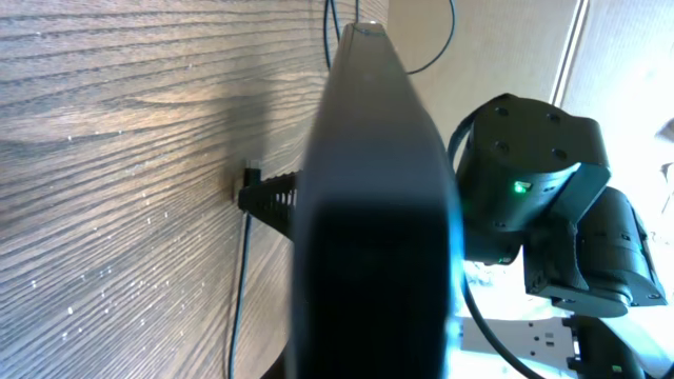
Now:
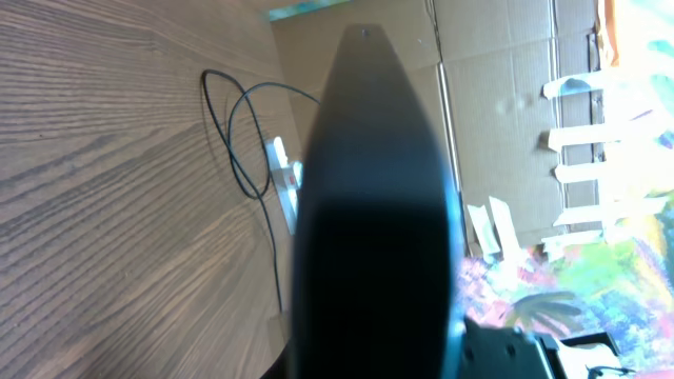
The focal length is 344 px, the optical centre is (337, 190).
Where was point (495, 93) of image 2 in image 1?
[640, 51]
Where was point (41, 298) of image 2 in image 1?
[80, 21]
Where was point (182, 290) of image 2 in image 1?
[244, 126]
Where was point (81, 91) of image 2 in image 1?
out of view
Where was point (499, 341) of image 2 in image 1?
moved
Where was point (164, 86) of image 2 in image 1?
out of view
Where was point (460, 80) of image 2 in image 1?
[602, 23]
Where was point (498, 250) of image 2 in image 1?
hidden
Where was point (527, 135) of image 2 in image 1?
[655, 115]
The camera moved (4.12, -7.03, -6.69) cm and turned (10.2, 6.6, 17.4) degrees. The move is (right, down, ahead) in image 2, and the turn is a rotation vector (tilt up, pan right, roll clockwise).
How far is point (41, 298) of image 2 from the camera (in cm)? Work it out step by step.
Match in image 1: (80, 21)
Lens distortion: small
With the camera's turn undone = (80, 21) rotated by (-10.2, -6.6, -17.4) degrees = (-5, 170)
Parallax in y = 170 − 298 = -128 px
Pixels from centre = 170 − 190 = -20 px
Depth = (focal length × move down − pixels from centre × move ahead) / parallax = (344 × (-7.03) − (-20) × (-6.69)) / (-128) = (-2418.32 − 133.8) / (-128) = -2552.12 / (-128) = 19.9 cm
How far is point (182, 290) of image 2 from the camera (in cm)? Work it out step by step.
Match in image 1: (244, 126)
Lens distortion: small
With the camera's turn undone = (244, 126) rotated by (-10.2, -6.6, -17.4) degrees = (195, 223)
Parallax in y = 223 − 290 = -67 px
Pixels from centre = 223 − 190 = 33 px
Depth = (focal length × move down − pixels from centre × move ahead) / parallax = (344 × (-7.03) − 33 × (-6.69)) / (-67) = (-2418.32 − (-220.77)) / (-67) = -2197.55 / (-67) = 32.8 cm
